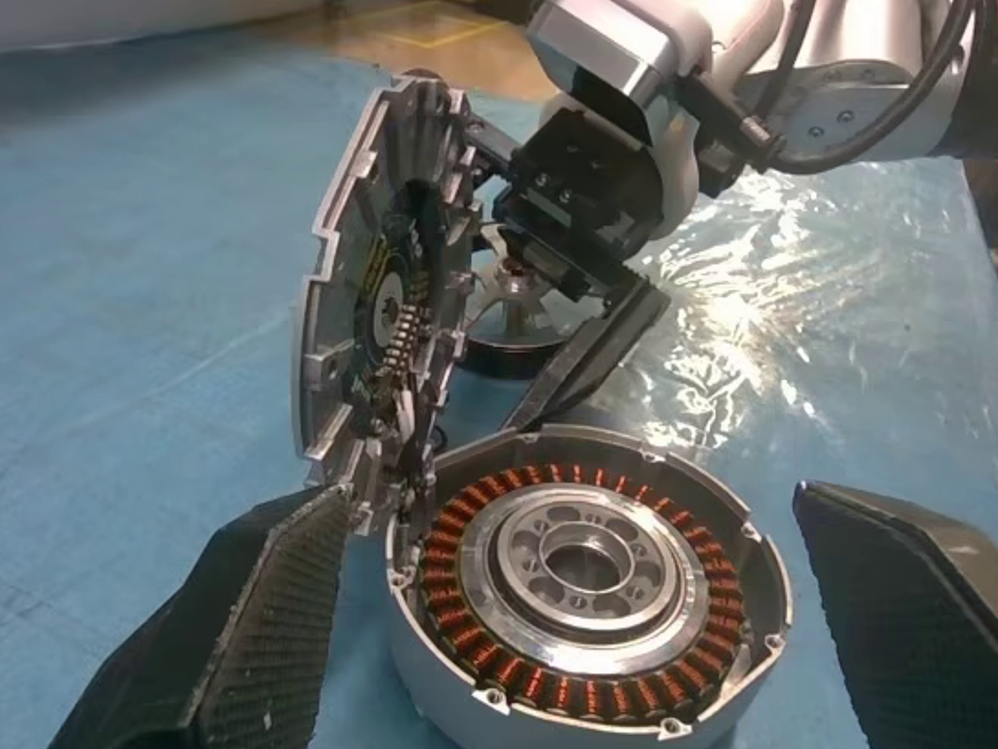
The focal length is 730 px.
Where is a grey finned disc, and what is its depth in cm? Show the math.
Location: (377, 342)
Endpoints: (353, 487), (424, 78)
Span in the image = √((424 − 353)² + (487 − 78)²) = 415 px
True span ≈ 8.0 cm
Depth = focal length × true span ÷ span in the image = 730 × 8.0 ÷ 415 = 14.1 cm
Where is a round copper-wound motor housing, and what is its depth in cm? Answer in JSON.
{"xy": [589, 604], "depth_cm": 16.2}
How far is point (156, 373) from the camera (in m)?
0.262
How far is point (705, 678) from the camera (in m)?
0.156
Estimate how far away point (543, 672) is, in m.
0.152
